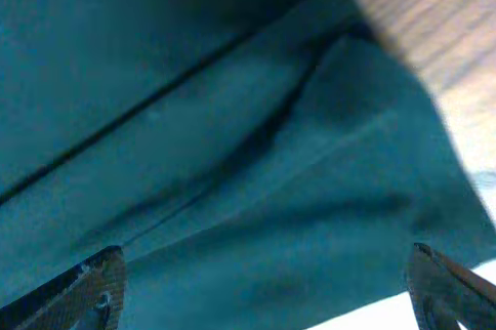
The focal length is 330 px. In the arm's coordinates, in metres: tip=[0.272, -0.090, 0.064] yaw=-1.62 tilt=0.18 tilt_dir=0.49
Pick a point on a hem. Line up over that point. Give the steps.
Hem: at (412, 92)
Spot straight below the gripper: (277, 181)
Error right in the picture ≈ 0.059 m
Error up in the picture ≈ 0.045 m
Picture right, in the arm's axes = (cos(yaw), sin(yaw)) = (cos(-1.62), sin(-1.62)) = (-0.049, -0.999)
Picture up, in the arm's axes = (-sin(yaw), cos(yaw)) = (0.999, -0.049)
Move = error right * picture right + error up * picture up = 0.059 * (-0.049, -0.999) + 0.045 * (0.999, -0.049) = (0.042, -0.061) m
Goal = tip + move = (0.272, -0.090) + (0.042, -0.061) = (0.314, -0.151) m
Distance to move = sqrt(0.042^2 + (-0.061)^2) = 0.074 m
Lined up before the move (within 0.02 m)? 0.074 >= 0.02, so no
